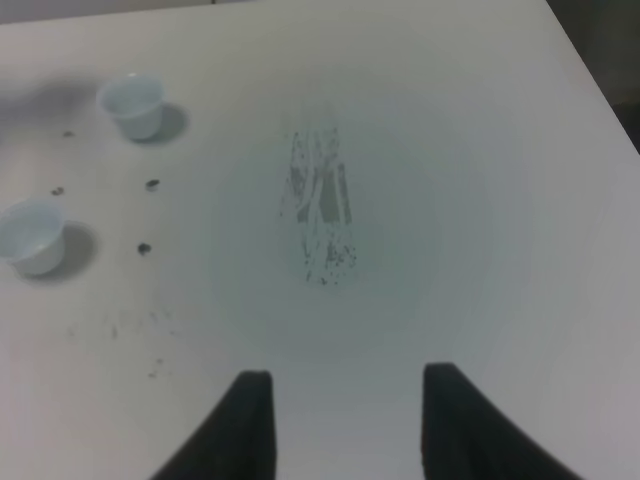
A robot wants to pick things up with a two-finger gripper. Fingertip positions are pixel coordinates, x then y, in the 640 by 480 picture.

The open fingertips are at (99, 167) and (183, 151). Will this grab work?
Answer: No

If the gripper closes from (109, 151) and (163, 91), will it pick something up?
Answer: Yes

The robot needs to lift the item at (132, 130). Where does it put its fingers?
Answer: [[93, 132], [182, 109]]

